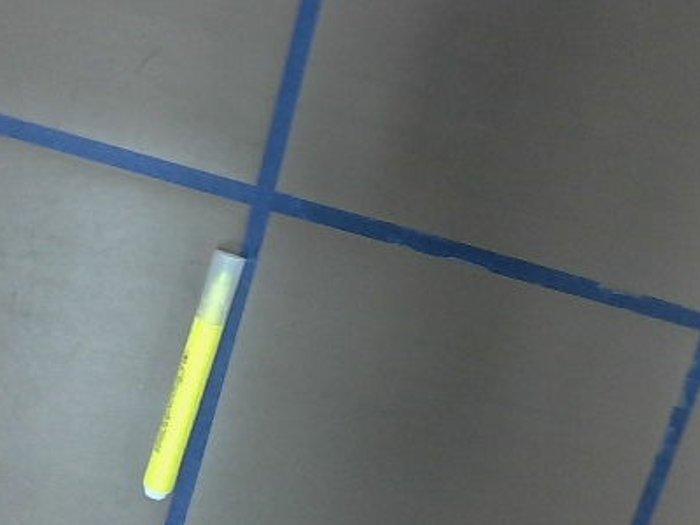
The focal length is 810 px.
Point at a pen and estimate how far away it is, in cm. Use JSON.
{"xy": [223, 273], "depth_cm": 40.1}
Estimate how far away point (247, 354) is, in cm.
41.8
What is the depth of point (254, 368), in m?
0.419
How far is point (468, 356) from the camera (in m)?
0.420
